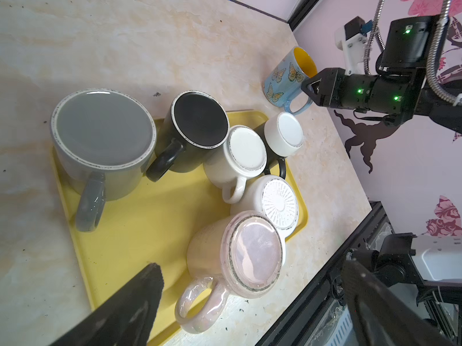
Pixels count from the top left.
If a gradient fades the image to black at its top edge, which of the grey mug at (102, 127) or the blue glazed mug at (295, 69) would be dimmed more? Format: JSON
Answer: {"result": "the blue glazed mug"}
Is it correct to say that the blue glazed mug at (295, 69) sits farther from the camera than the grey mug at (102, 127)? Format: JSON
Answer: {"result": "yes"}
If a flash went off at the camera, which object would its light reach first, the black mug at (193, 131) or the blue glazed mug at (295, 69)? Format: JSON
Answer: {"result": "the black mug"}
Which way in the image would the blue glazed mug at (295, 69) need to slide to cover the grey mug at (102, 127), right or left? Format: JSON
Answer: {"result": "left"}
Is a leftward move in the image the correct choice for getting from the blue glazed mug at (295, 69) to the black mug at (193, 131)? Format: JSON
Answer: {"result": "yes"}
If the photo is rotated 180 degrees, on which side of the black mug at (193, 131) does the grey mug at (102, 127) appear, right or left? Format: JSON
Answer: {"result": "right"}
